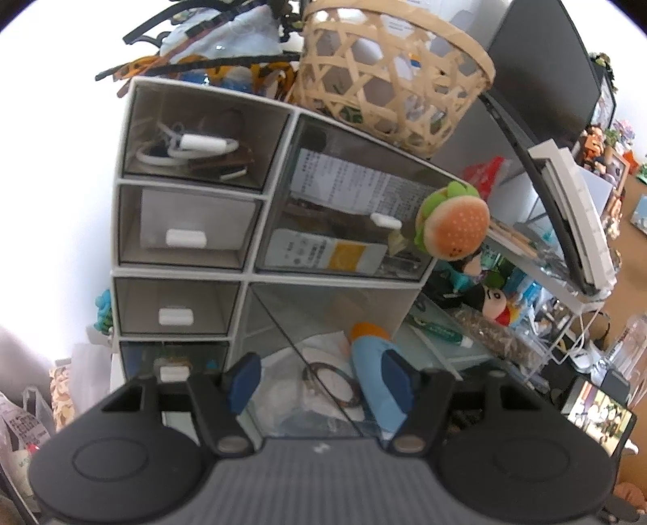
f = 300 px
Pick the nearer of the surface at <368, 216> and the surface at <331, 460>.
A. the surface at <331, 460> B. the surface at <368, 216>
A.

Tell me: the surface at <203, 235> or the surface at <407, 395>, which is nearer the camera?
A. the surface at <407, 395> B. the surface at <203, 235>
A.

Pick the nearer of the surface at <229, 292> and the surface at <206, 463>.
A. the surface at <206, 463> B. the surface at <229, 292>
A.

